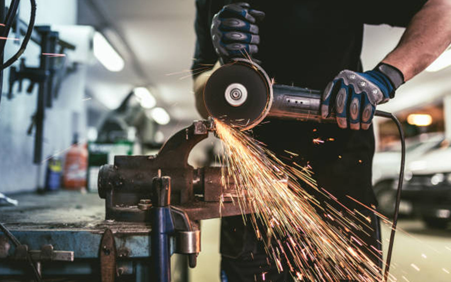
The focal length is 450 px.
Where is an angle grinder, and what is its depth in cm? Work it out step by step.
Location: (257, 97)
Edges: (205, 88), (384, 115)
Size in the image = √((384 − 205)² + (115 − 88)²) = 181 px
Physical size ≈ 33.6 cm
Depth = focal length × physical size ÷ size in the image = 450 × 33.6 ÷ 181 = 83.5 cm
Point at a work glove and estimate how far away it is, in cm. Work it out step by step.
Location: (360, 95)
Edges: (322, 117), (400, 72)
Size in the image = √((400 − 322)² + (117 − 72)²) = 90 px
Physical size ≈ 16.8 cm
Depth = focal length × physical size ÷ size in the image = 450 × 16.8 ÷ 90 = 84.0 cm
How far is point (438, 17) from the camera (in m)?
0.896
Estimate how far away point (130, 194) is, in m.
0.804
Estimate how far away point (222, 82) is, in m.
0.833
